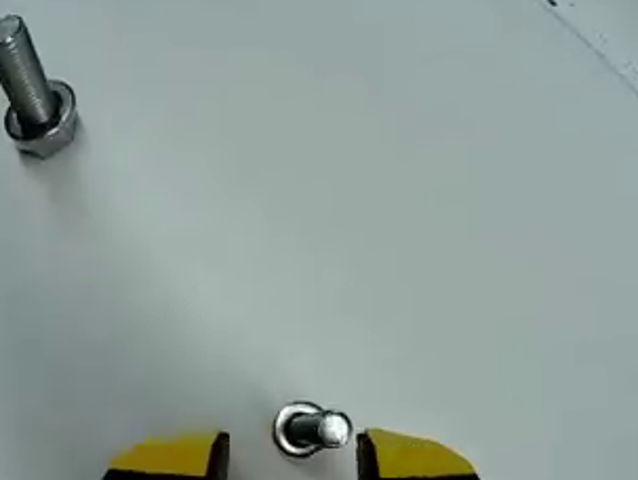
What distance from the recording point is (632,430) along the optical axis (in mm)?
174

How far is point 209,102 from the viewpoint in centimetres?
20.5

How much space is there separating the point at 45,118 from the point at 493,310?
216 millimetres

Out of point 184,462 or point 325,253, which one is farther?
point 325,253

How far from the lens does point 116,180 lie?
0.179 metres

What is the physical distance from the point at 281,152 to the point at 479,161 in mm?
103

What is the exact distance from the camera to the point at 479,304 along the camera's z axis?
186 millimetres

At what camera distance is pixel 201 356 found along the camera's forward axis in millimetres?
156

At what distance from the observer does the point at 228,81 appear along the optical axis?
0.212m

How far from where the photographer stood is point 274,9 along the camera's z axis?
9.58 inches

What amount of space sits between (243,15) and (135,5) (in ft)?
0.224

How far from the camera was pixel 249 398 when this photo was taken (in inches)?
6.04

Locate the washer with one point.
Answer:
(310, 430)

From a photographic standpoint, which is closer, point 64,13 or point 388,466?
point 388,466

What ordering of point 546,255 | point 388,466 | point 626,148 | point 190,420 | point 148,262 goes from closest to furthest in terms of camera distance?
point 388,466, point 190,420, point 148,262, point 546,255, point 626,148

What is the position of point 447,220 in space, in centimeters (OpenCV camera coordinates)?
(6.0, -0.9, 20.1)

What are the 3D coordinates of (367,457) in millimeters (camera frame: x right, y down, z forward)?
(12, 52, 97)

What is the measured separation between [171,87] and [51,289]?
0.115 metres
